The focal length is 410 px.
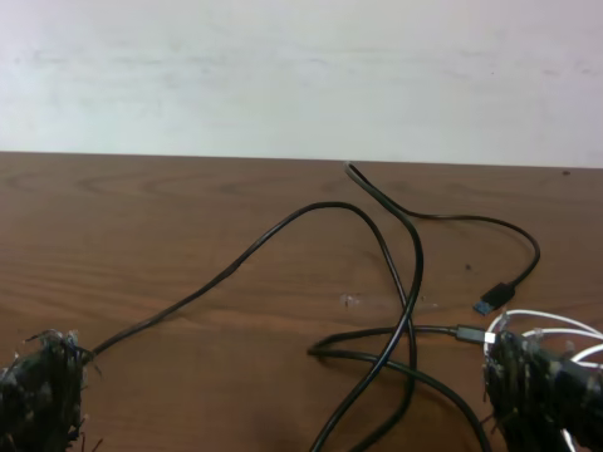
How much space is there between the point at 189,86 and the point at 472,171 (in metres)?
0.419

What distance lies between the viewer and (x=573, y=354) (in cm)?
31.0

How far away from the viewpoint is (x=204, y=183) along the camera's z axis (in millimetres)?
540

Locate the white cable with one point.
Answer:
[596,335]

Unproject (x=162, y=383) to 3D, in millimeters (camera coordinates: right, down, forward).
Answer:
(-97, 110, 277)

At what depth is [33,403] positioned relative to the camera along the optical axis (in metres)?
0.075

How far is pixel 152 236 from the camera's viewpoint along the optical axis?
0.431 metres

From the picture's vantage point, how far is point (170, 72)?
557 millimetres

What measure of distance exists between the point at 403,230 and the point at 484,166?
0.758 feet

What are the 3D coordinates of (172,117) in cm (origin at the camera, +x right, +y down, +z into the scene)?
(-19.1, -16.1, 59.0)

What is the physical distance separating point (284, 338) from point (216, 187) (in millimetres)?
273

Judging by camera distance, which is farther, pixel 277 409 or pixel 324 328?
pixel 324 328

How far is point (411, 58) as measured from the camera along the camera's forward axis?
1.767ft

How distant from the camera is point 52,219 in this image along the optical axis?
455mm

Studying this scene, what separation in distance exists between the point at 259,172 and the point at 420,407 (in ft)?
1.267

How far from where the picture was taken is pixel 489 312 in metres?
0.346

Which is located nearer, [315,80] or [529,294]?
[529,294]

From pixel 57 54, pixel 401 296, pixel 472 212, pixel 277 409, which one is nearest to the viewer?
pixel 277 409
